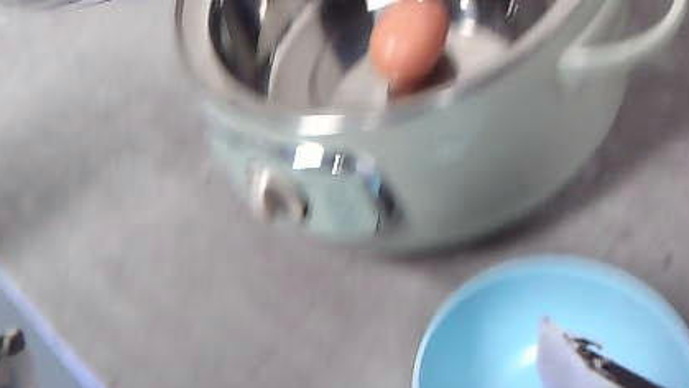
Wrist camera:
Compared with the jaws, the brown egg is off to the right.
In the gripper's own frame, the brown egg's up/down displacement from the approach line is 13 mm up.
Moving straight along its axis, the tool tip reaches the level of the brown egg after 310 mm.
